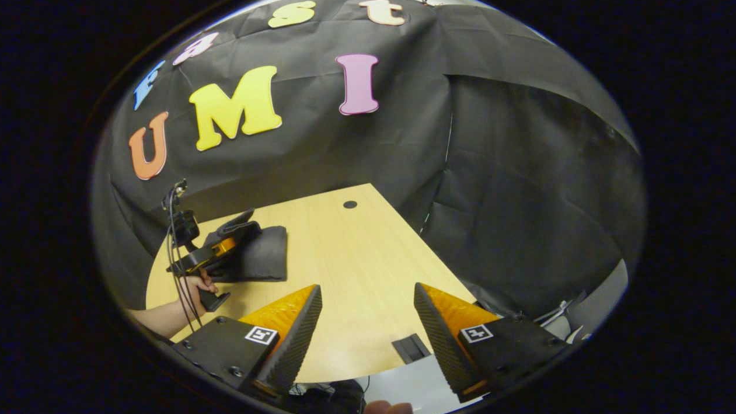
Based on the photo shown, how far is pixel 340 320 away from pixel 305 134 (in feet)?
2.162

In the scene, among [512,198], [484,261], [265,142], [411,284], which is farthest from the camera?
[484,261]

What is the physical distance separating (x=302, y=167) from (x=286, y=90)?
0.353 m

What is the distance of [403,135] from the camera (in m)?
0.773

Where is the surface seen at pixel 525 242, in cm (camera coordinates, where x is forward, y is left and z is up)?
(63.4, -74.6, -18.1)

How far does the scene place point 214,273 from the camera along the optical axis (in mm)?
385

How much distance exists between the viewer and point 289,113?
0.530 meters

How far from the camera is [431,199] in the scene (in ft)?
3.332

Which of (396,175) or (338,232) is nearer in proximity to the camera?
(338,232)

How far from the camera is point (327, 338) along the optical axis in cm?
28.1

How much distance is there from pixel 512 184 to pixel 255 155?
1.033 metres

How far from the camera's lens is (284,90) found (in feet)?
1.545

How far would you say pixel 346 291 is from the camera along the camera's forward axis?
1.297ft

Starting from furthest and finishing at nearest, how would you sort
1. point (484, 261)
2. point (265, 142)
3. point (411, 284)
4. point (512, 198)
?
point (484, 261) > point (512, 198) > point (265, 142) > point (411, 284)

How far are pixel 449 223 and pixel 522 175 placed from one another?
0.542 metres

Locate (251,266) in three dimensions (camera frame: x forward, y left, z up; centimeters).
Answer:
(43.2, 33.2, -19.1)

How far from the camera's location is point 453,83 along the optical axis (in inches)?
24.02

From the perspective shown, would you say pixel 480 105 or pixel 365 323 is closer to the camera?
pixel 365 323

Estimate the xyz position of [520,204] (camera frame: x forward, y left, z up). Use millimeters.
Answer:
(611, -663, 20)

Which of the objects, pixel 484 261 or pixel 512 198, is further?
pixel 484 261

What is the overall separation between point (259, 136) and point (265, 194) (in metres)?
0.284

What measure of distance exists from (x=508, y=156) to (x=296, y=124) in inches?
32.87

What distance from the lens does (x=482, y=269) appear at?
35.37 inches
